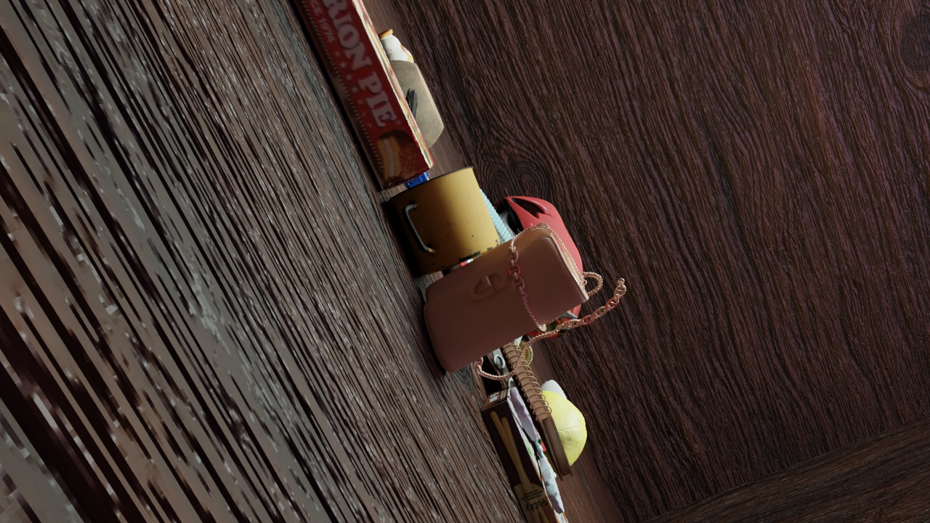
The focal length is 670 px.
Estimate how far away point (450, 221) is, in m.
0.681
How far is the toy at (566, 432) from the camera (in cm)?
110.7
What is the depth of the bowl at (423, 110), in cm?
111.8
